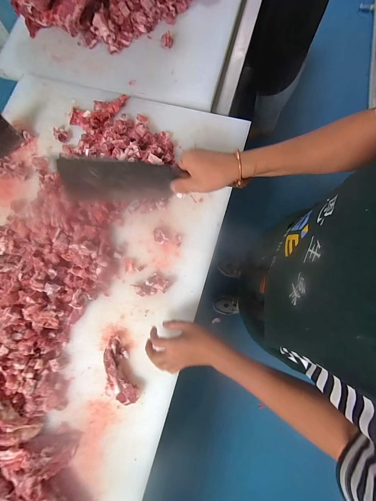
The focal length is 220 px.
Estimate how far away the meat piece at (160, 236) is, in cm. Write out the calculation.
Edge pixels: (160, 227), (160, 244)
Real span ≈ 4.7 cm
Span in the image = 244 − 227 = 17 px
Distance from the camera = focal length × real span / span in the image = 220 × 4.7 / 17 = 60.8 cm
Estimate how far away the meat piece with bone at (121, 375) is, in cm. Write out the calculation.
Edge pixels: (110, 336), (130, 404)
Real span ≈ 16.9 cm
Span in the image = √((130 − 110)² + (404 − 336)²) = 71 px
Distance from the camera = focal length × real span / span in the image = 220 × 16.9 / 71 = 52.4 cm
